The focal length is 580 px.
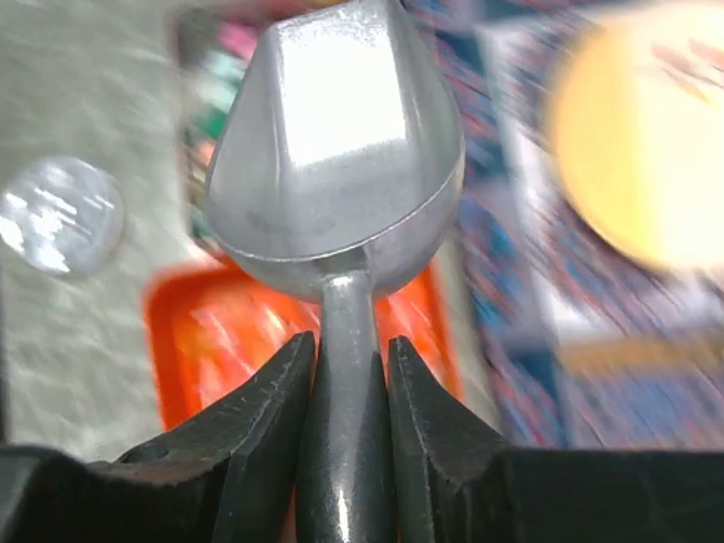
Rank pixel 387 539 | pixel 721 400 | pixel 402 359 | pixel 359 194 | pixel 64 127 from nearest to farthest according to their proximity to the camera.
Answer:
pixel 387 539, pixel 402 359, pixel 359 194, pixel 721 400, pixel 64 127

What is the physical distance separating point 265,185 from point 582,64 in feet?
1.126

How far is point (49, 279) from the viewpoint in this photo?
0.425m

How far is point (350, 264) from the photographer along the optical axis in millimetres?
151

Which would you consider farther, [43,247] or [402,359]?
[43,247]

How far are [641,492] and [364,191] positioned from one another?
126mm

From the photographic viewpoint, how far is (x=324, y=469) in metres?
0.109

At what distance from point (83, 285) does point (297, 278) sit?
32.5 centimetres

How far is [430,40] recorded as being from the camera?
42.8cm

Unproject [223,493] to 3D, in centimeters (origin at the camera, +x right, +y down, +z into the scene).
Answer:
(-1.6, 2.5, 6.5)

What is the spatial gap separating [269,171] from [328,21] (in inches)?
1.93

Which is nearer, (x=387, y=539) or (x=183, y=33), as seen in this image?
(x=387, y=539)

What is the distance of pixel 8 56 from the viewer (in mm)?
449

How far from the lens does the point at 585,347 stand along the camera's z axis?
0.400 metres

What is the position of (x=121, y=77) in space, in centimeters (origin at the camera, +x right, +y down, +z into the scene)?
(-18.2, -14.8, 44.2)

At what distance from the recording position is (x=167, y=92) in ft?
1.440

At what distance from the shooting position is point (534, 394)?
1.292 ft

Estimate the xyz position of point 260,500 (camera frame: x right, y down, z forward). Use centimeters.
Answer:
(-1.5, 3.4, 8.5)

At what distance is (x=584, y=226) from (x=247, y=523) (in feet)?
1.254

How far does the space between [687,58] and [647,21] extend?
0.040m

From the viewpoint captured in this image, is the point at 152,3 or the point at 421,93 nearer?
the point at 421,93

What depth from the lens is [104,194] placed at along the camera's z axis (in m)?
0.421

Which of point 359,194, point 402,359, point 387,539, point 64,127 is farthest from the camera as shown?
point 64,127
